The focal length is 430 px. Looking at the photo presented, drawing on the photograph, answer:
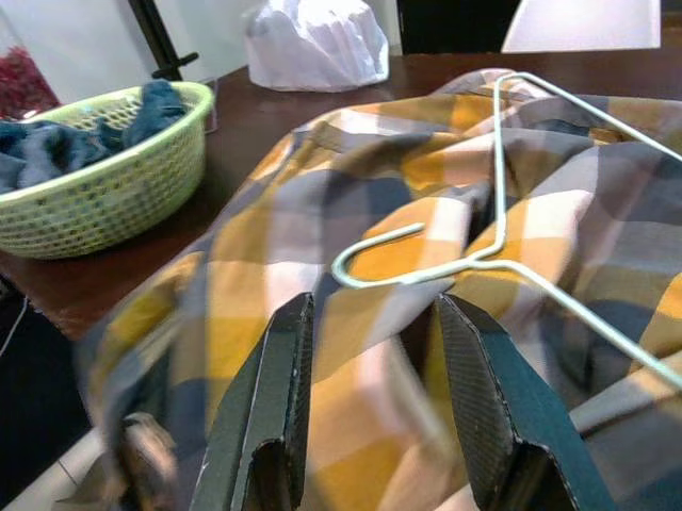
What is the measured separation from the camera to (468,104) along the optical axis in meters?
0.300

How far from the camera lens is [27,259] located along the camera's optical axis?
15.24 inches

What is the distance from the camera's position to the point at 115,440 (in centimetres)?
18.3

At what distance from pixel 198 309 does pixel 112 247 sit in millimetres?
230

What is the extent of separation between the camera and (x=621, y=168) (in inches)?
8.42

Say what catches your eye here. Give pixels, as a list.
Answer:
- hook [400, 279]

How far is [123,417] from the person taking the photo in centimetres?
18.7

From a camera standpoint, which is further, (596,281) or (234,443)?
(596,281)

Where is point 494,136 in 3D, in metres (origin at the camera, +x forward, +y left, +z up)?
(0.253, -0.093, 0.065)

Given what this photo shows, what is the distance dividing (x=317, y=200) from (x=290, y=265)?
46 mm

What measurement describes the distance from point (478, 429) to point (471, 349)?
15mm

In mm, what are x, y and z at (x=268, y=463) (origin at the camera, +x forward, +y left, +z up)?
(66, 11, -34)

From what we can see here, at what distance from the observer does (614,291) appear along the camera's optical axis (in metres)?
0.177

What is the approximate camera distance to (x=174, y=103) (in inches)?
17.60

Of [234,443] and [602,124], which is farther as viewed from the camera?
[602,124]

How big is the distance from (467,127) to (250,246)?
17.4cm

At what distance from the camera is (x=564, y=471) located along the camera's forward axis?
6.0 centimetres

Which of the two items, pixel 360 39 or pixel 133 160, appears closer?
pixel 133 160
